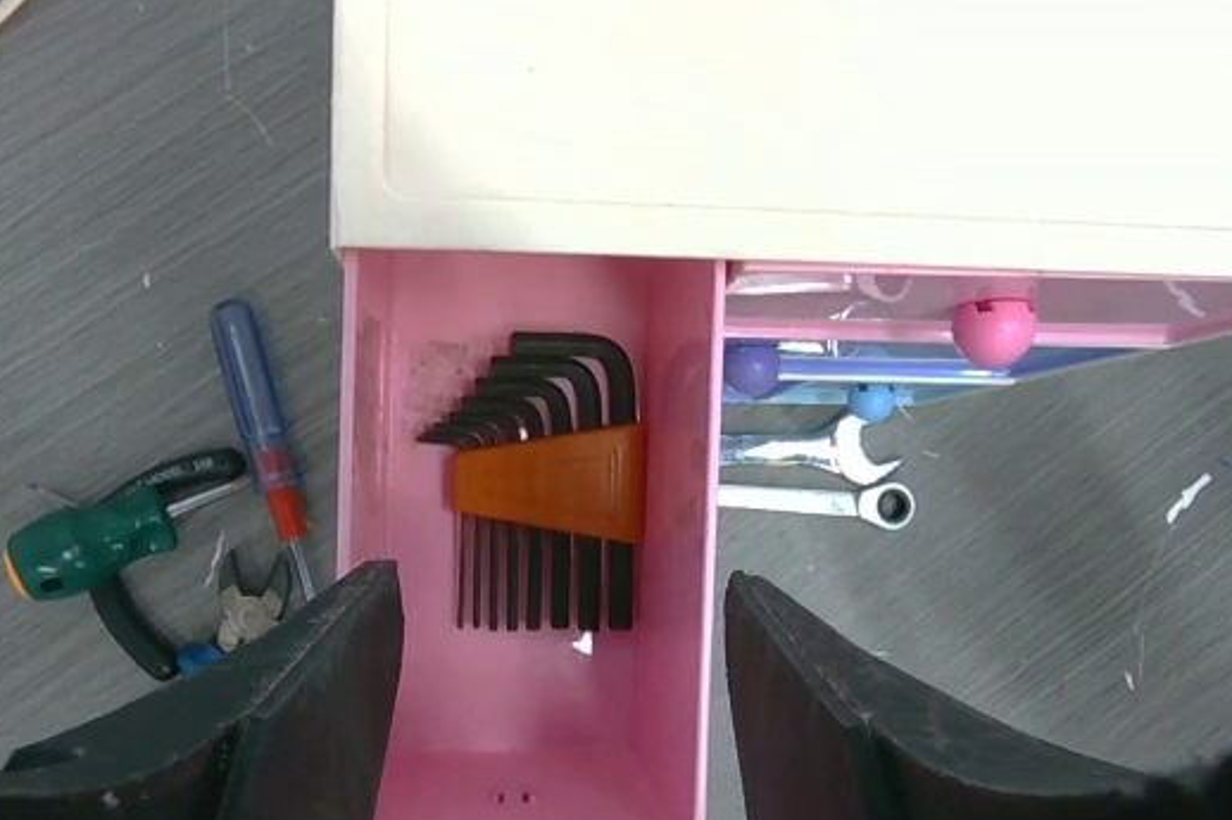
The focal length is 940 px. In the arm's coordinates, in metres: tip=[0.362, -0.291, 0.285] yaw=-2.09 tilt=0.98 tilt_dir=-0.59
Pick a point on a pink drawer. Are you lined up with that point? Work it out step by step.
Pink drawer: pixel (543, 776)
Spot straight below the gripper: (525, 574)
Error right in the picture ≈ 0.004 m
Error up in the picture ≈ -0.049 m
Picture right, in the arm's axes = (cos(yaw), sin(yaw)) = (cos(-2.09), sin(-2.09)) = (-0.496, -0.868)
Picture up, in the arm's axes = (-sin(yaw), cos(yaw)) = (0.868, -0.496)
Move = error right × picture right + error up × picture up = 0.004 × (-0.496, -0.868) + (-0.049) × (0.868, -0.496) = (-0.045, 0.021) m
Target = tip + move = (0.362, -0.291) + (-0.045, 0.021) = (0.317, -0.270) m
Length of the move = √((-0.045)² + 0.021²) = 0.050 m
Lined up (within 0.02 m)? 0.050 ≥ 0.02, so no
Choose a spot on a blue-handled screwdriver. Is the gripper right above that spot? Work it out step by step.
Blue-handled screwdriver: pixel (236, 329)
Spot straight below the gripper: (525, 574)
Error right in the picture ≈ -0.113 m
Error up in the picture ≈ 0.098 m
Picture right, in the arm's axes = (cos(yaw), sin(yaw)) = (cos(-2.09), sin(-2.09)) = (-0.496, -0.868)
Picture up, in the arm's axes = (-sin(yaw), cos(yaw)) = (0.868, -0.496)
Move = error right × picture right + error up × picture up = -0.113 × (-0.496, -0.868) + 0.098 × (0.868, -0.496) = (0.141, 0.049) m
Target = tip + move = (0.362, -0.291) + (0.141, 0.049) = (0.503, -0.242) m
Length of the move = √(0.141² + 0.049²) = 0.149 m
Lined up (within 0.02 m)? 0.149 ≥ 0.02, so no
